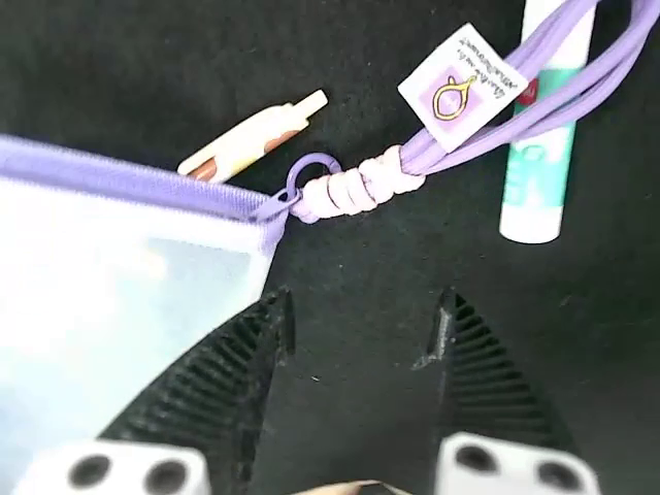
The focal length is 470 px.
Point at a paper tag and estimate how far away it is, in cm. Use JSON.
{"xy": [461, 73], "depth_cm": 14.8}
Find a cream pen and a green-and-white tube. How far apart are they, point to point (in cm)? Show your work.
Cream pen: at (253, 133), depth: about 17.3 cm
Green-and-white tube: at (536, 154), depth: about 16.4 cm
Gap in the image plane: about 10.1 cm
Depth gap = 17.3 - 16.4 = 0.9 cm
Total distance = sqrt(gap in the image plane^2 + depth gap^2) = sqrt(10.1^2 + 0.9^2) = 10.1 cm
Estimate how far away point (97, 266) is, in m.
0.21
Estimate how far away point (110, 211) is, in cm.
16.3
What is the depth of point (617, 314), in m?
0.20
